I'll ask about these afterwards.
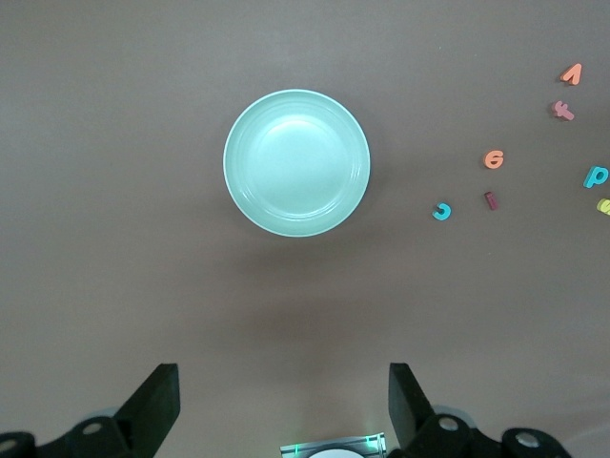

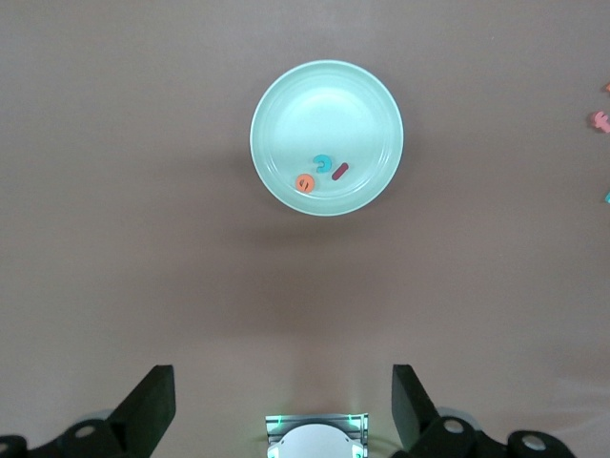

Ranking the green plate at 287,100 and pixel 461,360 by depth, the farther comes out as pixel 461,360.
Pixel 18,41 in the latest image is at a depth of 45.3 centimetres.
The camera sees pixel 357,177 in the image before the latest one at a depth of 50.9 centimetres.
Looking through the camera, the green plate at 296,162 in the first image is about 51.5 centimetres away.
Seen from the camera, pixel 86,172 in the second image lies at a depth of 51.4 centimetres.
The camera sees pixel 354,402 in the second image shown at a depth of 68.0 centimetres.
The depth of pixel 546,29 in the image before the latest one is 47.1 centimetres.
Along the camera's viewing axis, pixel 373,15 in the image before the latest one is 46.5 centimetres out.
